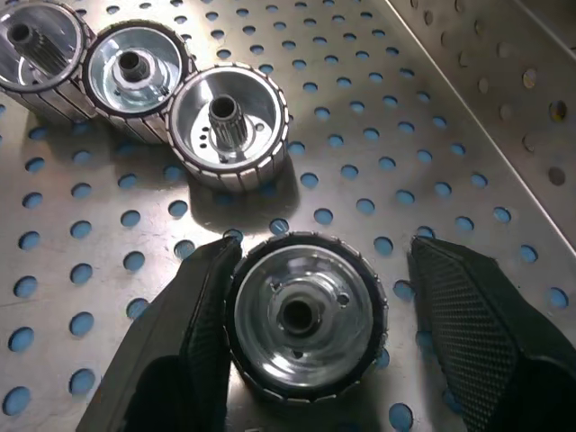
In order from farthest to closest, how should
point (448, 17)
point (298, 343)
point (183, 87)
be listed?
point (448, 17) → point (183, 87) → point (298, 343)

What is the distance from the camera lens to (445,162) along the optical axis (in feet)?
0.413

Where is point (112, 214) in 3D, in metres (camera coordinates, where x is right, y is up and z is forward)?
(-0.056, 0.001, 0.112)

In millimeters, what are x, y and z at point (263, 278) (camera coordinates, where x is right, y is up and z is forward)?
(-6, -15, 85)

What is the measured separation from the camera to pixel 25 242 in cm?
10.7

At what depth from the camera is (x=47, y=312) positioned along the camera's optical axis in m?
0.095

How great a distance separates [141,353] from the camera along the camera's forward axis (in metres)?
0.061

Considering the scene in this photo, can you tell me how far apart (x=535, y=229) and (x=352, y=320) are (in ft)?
0.248

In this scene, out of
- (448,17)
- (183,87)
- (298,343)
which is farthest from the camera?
(448,17)

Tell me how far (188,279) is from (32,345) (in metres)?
0.049

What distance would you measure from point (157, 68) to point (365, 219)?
0.083 meters

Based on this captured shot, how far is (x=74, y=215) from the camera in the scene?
111 mm

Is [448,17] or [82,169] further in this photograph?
[448,17]

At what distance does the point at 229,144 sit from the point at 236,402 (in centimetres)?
7.2

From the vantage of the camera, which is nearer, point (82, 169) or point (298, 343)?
point (298, 343)

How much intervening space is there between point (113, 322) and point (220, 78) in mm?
79

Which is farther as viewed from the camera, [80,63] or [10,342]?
[80,63]

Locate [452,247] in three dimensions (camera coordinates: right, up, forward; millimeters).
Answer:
(45, -8, 96)

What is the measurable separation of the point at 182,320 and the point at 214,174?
49mm

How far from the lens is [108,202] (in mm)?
114

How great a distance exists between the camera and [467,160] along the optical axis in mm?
127

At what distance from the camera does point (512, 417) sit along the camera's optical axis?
0.202 feet

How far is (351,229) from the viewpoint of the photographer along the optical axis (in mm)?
111
